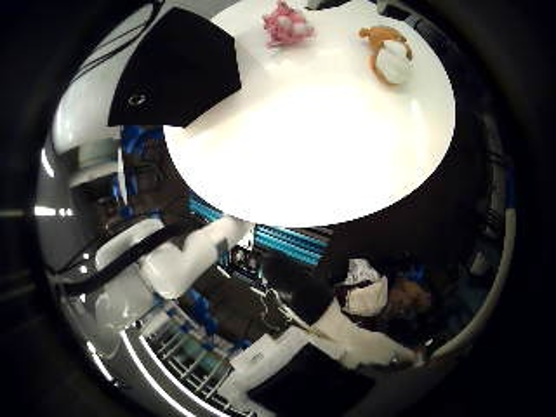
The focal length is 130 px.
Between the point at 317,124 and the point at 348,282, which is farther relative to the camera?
the point at 348,282

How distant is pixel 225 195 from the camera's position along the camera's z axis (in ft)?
1.202

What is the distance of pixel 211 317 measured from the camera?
1.867 meters

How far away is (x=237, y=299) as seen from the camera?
2.044m

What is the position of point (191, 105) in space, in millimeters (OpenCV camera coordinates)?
(-238, -285, 264)

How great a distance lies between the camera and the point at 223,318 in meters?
2.585

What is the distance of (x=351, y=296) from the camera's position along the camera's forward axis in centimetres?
73.2

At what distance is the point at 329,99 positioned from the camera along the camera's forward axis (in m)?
0.206

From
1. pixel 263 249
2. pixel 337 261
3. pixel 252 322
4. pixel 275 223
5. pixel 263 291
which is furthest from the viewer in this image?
pixel 252 322

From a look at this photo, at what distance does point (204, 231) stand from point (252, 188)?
0.167 meters

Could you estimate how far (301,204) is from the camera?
0.289m

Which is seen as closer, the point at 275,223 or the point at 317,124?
the point at 317,124

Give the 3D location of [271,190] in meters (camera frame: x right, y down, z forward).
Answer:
(-0.010, -0.037, 0.308)

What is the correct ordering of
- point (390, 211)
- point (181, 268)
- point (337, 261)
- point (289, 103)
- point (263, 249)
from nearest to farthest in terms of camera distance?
point (181, 268) → point (289, 103) → point (263, 249) → point (390, 211) → point (337, 261)

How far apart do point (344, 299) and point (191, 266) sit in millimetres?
1136

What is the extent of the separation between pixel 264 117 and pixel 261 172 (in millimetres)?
133

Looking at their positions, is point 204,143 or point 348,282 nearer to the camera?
point 204,143

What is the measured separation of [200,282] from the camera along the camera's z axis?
239.3 cm

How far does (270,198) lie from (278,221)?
60 millimetres

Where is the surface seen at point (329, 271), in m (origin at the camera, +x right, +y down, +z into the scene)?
(0.471, 0.591, 1.033)

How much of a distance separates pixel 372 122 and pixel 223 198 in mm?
418

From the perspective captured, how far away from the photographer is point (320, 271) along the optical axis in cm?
106.3

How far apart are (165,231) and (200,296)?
2158 millimetres
